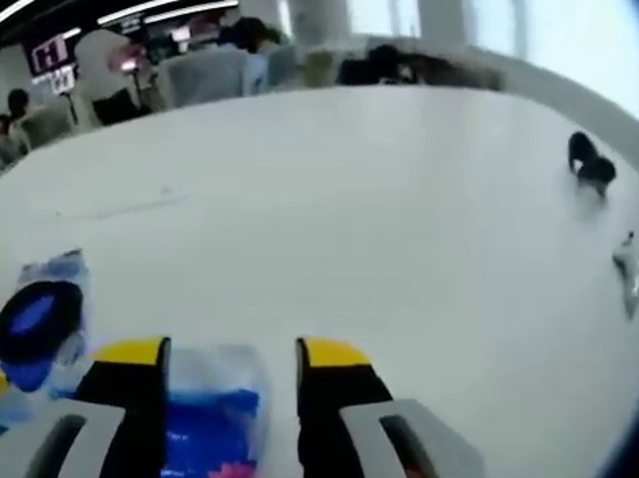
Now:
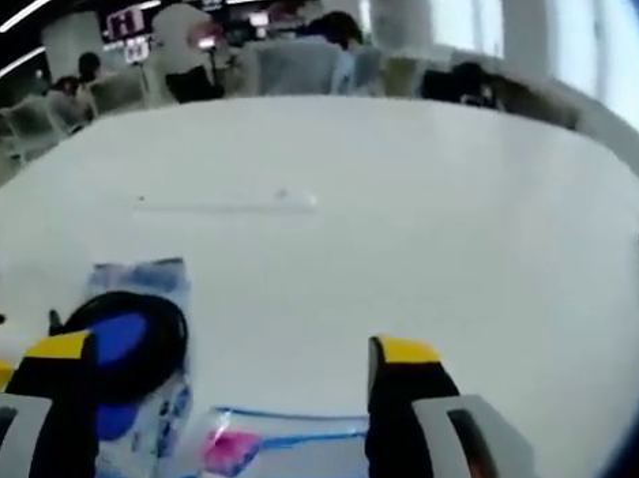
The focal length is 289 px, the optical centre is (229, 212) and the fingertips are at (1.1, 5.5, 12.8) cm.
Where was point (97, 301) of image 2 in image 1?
[21, 293]
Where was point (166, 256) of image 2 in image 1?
[71, 250]
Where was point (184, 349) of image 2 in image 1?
[81, 319]
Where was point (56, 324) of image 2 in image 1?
out of view
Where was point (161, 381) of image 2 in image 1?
[59, 343]
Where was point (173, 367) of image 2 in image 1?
[69, 331]
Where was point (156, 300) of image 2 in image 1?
[63, 284]
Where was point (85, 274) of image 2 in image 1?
[17, 276]
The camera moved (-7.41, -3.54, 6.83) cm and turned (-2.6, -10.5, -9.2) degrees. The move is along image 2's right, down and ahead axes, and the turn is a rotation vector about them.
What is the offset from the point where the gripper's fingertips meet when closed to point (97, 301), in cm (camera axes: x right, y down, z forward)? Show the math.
Match in image 1: (21, 293)
Lens distortion: large, but it has little effect on this depth
Corrected for the turn = (21, 293) rotated by (2.6, 10.5, 9.2) degrees = (86, 245)
Disparity in y = 245 - 301 = -56 px
Pixels from centre = 245 - 212 = 33 px
Depth = (focal length * move down - pixels from centre * move ahead) / disparity = (289 * (-3.54) - 33 * 6.83) / (-56) = (-1023.06 - 225.39) / (-56) = -1248.45 / (-56) = 22.3 cm
Right of the camera ≈ -11.4 cm
Down from the camera ≈ 7.8 cm
From the fingertips = (right, down, depth) - fingertips = (-11.4, 7.8, 22.3) - (1.1, 5.5, 12.8) = (-12.5, 2.3, 9.5) cm
Between the fingers? no
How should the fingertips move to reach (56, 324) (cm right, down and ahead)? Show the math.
Match in image 1: out of view, so can't triangulate
Depth ≈ 19.8 cm
Right of the camera ≈ -14.5 cm
Down from the camera ≈ 9.5 cm
From the fingertips = (right, down, depth) - fingertips = (-14.5, 9.5, 19.8) - (1.1, 5.5, 12.8) = (-15.6, 4.0, 7.0) cm
Between the fingers? no
